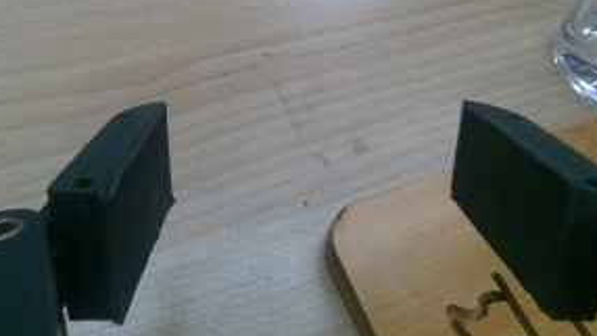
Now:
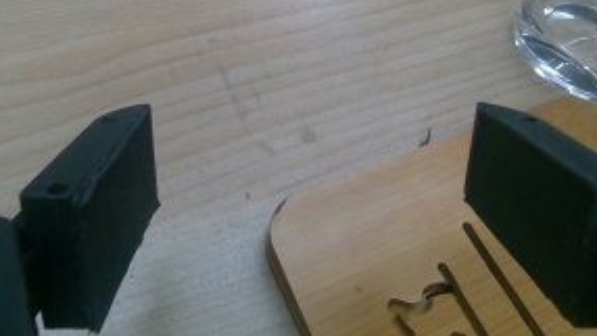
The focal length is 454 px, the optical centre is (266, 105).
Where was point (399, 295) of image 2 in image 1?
[457, 301]
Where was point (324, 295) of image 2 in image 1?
[386, 299]
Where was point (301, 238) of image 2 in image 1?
[362, 245]
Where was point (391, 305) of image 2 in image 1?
[449, 311]
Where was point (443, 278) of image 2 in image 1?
[497, 287]
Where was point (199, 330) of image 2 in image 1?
[266, 329]
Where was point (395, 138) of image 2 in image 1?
[442, 152]
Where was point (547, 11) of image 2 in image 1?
[587, 30]
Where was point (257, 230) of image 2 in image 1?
[316, 237]
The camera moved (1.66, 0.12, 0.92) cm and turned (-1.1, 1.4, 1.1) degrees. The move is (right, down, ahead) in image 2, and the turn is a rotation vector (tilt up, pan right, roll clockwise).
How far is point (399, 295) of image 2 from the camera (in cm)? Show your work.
Same point in image 1: (457, 301)
Lens distortion: small
Without the rotation = (457, 301) rotated by (1.1, -1.4, -1.1) degrees = (446, 285)
Disparity in x = 446 - 399 = 47 px
Pixels from centre = 446 - 266 = 180 px
Depth = (focal length * move right - pixels from centre * move ahead) / disparity = (454 * 1.66 - 180 * 0.92) / 47 = (753.64 - 165.6) / 47 = 588.04 / 47 = 12.5 cm
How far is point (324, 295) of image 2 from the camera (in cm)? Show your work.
Same point in image 1: (386, 299)
Lens distortion: small
Without the rotation = (386, 299) rotated by (1.1, -1.4, -1.1) degrees = (377, 285)
Disparity in x = 377 - 324 = 53 px
Pixels from centre = 377 - 266 = 111 px
Depth = (focal length * move right - pixels from centre * move ahead) / disparity = (454 * 1.66 - 111 * 0.92) / 53 = (753.64 - 102.12) / 53 = 651.52 / 53 = 12.3 cm
